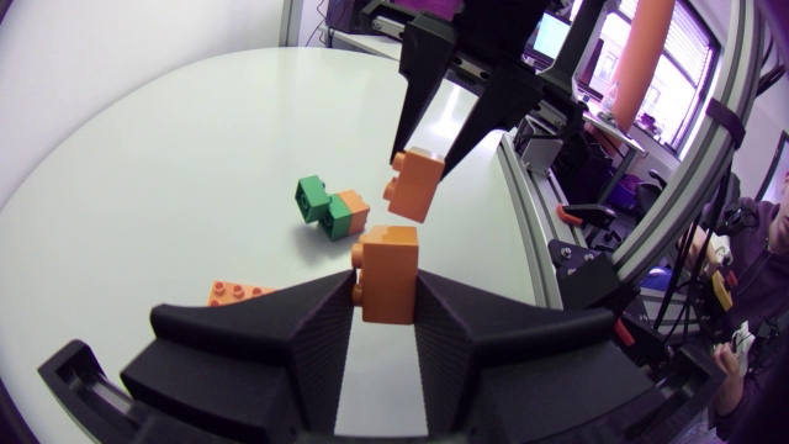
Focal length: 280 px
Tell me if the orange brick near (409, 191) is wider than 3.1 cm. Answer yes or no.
No.
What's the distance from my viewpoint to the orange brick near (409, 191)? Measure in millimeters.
Maybe 135 mm.
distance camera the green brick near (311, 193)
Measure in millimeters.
Around 253 mm.
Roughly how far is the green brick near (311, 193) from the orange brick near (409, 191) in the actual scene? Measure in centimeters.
About 14.2 cm apart.
